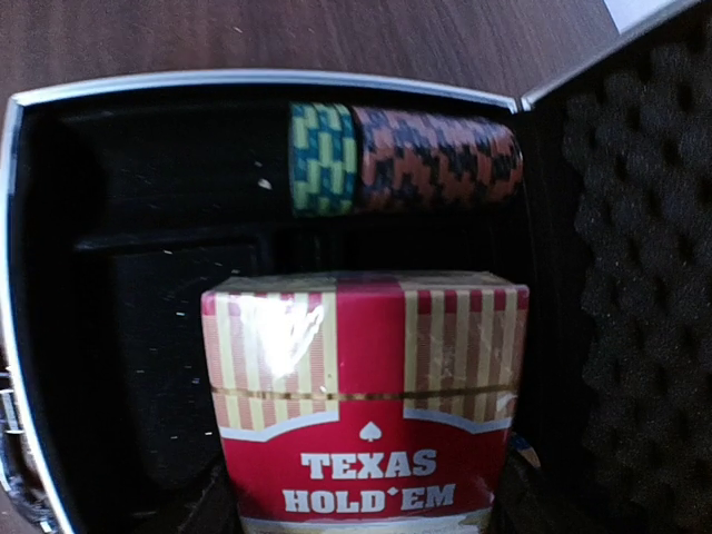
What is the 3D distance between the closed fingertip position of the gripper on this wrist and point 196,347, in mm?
74

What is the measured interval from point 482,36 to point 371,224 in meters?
0.154

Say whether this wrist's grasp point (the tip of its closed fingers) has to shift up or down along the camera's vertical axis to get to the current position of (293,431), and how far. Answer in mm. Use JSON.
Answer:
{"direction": "up", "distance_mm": 23}

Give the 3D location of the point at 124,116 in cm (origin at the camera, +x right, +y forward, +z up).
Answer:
(-7.9, 10.2, 4.9)

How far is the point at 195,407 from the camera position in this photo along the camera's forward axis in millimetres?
124

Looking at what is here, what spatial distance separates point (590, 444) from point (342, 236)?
0.149 meters

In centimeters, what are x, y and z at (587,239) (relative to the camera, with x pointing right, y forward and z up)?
(9.9, 14.4, 1.1)

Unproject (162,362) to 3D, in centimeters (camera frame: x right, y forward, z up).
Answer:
(-7.2, 12.1, -3.5)

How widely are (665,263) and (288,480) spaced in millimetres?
137

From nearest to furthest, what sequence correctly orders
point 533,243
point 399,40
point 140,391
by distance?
point 140,391
point 533,243
point 399,40

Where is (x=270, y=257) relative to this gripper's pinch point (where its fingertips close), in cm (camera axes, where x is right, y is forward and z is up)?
(-3.2, 3.3, 5.7)

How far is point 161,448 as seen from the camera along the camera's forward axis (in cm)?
11.7

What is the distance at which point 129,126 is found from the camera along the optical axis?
0.108 meters

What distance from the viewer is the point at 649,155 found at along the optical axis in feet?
0.347

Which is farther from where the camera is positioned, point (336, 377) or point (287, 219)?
point (287, 219)

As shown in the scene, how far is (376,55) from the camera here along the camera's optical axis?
0.545 ft

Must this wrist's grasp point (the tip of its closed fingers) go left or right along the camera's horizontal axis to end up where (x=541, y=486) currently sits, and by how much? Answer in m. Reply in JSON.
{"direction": "right", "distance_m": 0.037}

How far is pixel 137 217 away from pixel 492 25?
229 millimetres

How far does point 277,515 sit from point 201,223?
0.095m

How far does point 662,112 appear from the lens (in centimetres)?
9.5

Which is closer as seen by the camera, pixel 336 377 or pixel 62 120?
pixel 336 377

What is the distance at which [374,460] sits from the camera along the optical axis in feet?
0.219

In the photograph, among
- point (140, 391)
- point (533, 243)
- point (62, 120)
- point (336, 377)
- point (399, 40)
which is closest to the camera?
point (336, 377)

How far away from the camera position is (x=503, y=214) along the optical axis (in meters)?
0.151

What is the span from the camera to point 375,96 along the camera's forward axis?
131mm

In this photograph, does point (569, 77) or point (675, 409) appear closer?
point (675, 409)

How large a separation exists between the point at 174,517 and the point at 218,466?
2.1cm
